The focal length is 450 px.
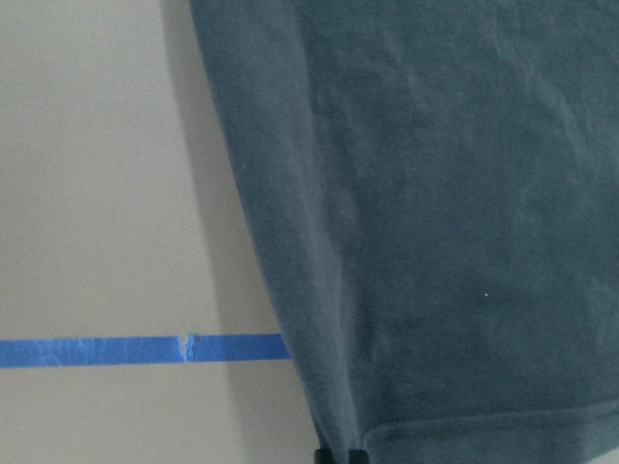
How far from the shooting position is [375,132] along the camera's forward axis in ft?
0.619

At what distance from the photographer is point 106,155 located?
0.568ft

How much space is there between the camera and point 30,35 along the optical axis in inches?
6.72

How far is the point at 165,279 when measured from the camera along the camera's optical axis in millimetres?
174

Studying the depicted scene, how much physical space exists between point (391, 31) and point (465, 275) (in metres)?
0.110

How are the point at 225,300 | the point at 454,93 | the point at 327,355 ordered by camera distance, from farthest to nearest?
the point at 454,93 → the point at 225,300 → the point at 327,355

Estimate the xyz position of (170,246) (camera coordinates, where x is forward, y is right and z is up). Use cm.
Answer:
(17.5, -5.4, -0.4)

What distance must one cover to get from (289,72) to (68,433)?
6.30 inches

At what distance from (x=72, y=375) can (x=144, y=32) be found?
0.135m

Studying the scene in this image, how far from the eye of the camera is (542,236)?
199 millimetres

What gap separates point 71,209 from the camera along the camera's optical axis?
0.558 feet

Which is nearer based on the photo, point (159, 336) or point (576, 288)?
point (159, 336)

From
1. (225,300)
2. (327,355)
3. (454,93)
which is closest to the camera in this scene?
(327,355)

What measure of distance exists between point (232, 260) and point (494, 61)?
14.6 cm

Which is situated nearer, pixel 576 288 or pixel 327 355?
pixel 327 355

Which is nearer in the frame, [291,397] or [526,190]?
[291,397]

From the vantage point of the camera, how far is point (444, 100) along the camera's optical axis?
197 mm

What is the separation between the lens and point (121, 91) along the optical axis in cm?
17.5

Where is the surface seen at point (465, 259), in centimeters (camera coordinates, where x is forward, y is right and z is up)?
(19.1, 6.6, -1.1)

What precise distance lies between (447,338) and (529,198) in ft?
0.239

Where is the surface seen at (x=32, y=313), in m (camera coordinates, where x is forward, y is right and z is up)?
(0.166, -0.103, -0.029)

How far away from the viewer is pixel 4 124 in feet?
0.551

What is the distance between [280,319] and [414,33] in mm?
136
